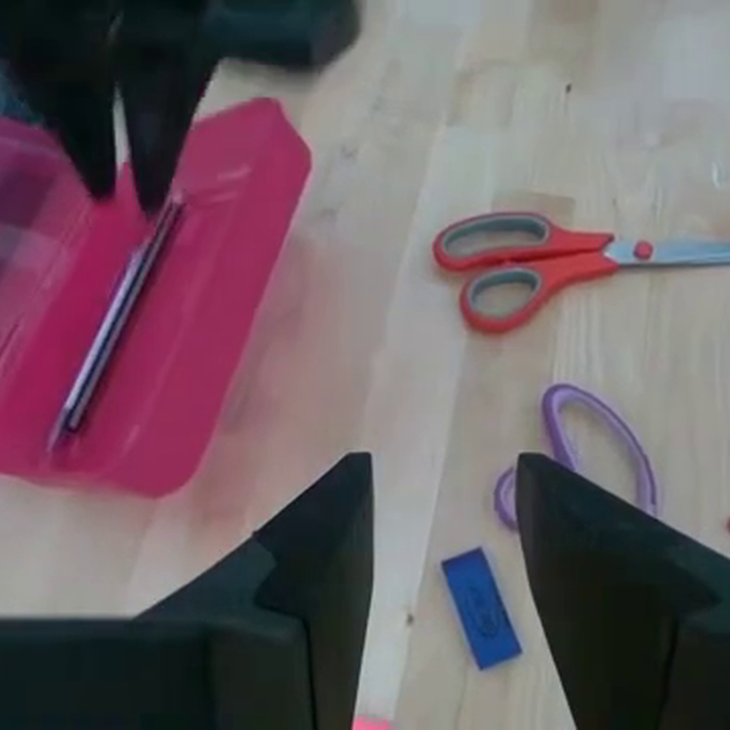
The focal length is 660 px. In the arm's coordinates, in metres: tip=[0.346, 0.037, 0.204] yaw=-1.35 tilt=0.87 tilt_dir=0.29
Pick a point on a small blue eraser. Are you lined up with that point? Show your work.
Small blue eraser: pixel (475, 595)
Going straight down, the gripper lands at: (456, 644)
Gap right in the picture ≈ 0.009 m
Gap up in the picture ≈ 0.019 m
Picture right, in the arm's axes = (cos(yaw), sin(yaw)) = (cos(-1.35), sin(-1.35)) = (0.219, -0.976)
Picture up, in the arm's axes = (-sin(yaw), cos(yaw)) = (0.976, 0.219)
Move = gap right * picture right + gap up * picture up = 0.009 * (0.219, -0.976) + 0.019 * (0.976, 0.219) = (0.021, -0.005) m
Goal = tip + move = (0.346, 0.037) + (0.021, -0.005) = (0.367, 0.032) m
Distance to move = sqrt(0.021^2 + (-0.005)^2) = 0.022 m
Lined up (within 0.02 m)? 0.022 >= 0.02, so no
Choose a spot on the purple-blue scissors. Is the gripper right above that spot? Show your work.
Purple-blue scissors: pixel (566, 394)
Going straight down, the gripper lands at: (456, 644)
Gap right in the picture ≈ 0.062 m
Gap up in the picture ≈ 0.114 m
Picture right, in the arm's axes = (cos(yaw), sin(yaw)) = (cos(-1.35), sin(-1.35)) = (0.219, -0.976)
Picture up, in the arm's axes = (-sin(yaw), cos(yaw)) = (0.976, 0.219)
Move = gap right * picture right + gap up * picture up = 0.062 * (0.219, -0.976) + 0.114 * (0.976, 0.219) = (0.125, -0.036) m
Goal = tip + move = (0.346, 0.037) + (0.125, -0.036) = (0.471, 0.001) m
Distance to move = sqrt(0.125^2 + (-0.036)^2) = 0.130 m
Lined up (within 0.02 m)? 0.130 >= 0.02, so no
